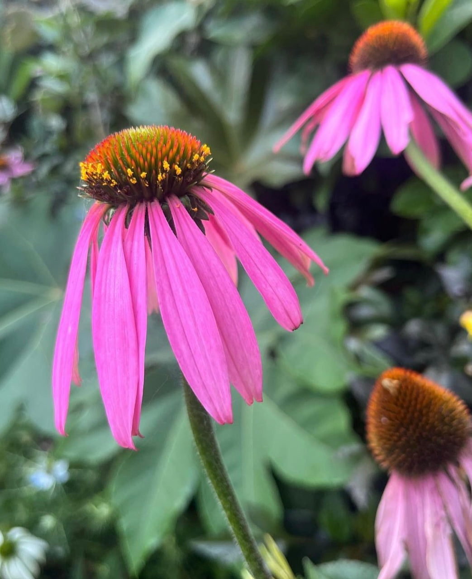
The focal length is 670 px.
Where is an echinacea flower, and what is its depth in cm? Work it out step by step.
Position in the image: (170, 274)
Edges: (133, 446), (177, 131)
Apparent span = √((177 - 133)² + (446 - 131)²) = 318 px
Physical span ≈ 7.2 cm
Distance from the camera = focal length · physical span / apparent span = 670 · 7.2 / 318 = 15.2 cm
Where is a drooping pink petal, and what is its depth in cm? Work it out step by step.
Position in the image: (116, 333)
Edges: (116, 211), (123, 446)
Apparent span = √((123 - 116)² + (446 - 211)²) = 235 px
Physical span ≈ 5.0 cm
Distance from the camera = focal length · physical span / apparent span = 670 · 5.0 / 235 = 14.3 cm
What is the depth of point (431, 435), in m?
0.194
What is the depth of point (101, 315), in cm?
14.7
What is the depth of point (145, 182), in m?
0.164
